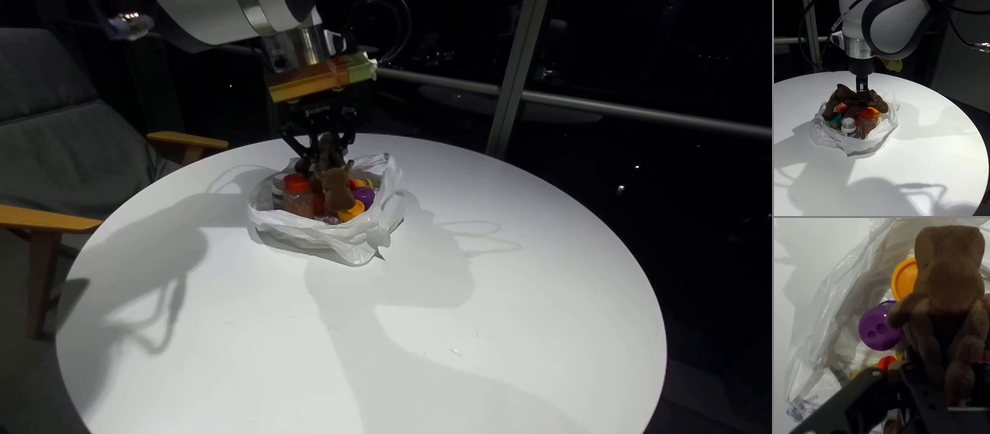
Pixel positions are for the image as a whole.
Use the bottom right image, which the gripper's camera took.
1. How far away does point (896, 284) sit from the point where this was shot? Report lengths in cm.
Looks like 21.6 centimetres.
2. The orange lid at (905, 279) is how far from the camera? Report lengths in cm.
Its depth is about 21.6 centimetres.
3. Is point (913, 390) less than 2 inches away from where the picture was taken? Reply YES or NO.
NO
